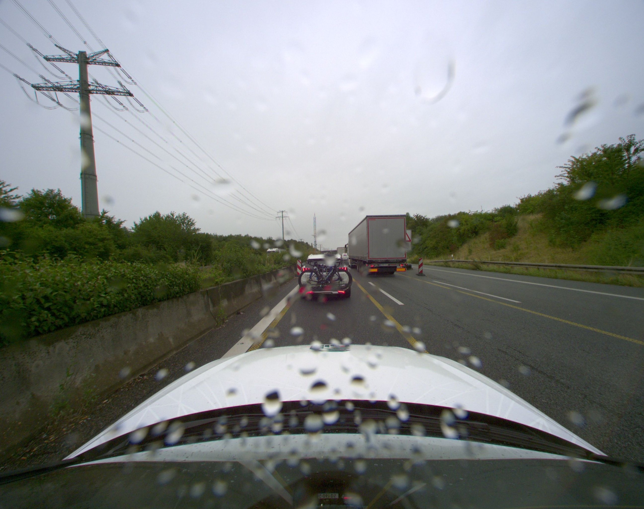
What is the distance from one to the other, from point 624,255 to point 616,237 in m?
3.39

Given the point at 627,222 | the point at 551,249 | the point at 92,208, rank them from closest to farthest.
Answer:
the point at 627,222 < the point at 551,249 < the point at 92,208

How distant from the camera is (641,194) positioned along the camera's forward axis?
16832 millimetres

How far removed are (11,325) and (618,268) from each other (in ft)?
59.5

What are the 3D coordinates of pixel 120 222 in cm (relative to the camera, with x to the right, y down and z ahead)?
(-2992, -439, 3497)

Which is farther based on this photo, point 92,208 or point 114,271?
point 92,208

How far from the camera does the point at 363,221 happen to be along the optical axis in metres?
15.5

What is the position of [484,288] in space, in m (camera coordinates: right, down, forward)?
(6.51, 1.45, 9.93)

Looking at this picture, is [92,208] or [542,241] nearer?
[542,241]

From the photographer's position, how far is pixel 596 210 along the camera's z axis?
19005 mm

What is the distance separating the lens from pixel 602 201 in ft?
61.3

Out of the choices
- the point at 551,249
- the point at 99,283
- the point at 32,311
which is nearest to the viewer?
the point at 32,311

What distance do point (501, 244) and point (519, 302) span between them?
22441mm

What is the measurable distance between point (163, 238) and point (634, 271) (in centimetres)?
5467

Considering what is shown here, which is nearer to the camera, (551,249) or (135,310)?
(135,310)

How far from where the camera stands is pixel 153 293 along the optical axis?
146 inches

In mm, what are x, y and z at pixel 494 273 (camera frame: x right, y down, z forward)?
(11642, 1404, 16722)

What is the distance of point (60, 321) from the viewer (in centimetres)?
245

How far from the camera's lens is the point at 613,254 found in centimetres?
1261

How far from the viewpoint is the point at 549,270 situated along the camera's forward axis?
14.8 m

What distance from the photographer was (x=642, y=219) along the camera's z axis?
46.2ft

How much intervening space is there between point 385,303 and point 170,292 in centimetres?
561

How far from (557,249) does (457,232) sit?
17.3 m
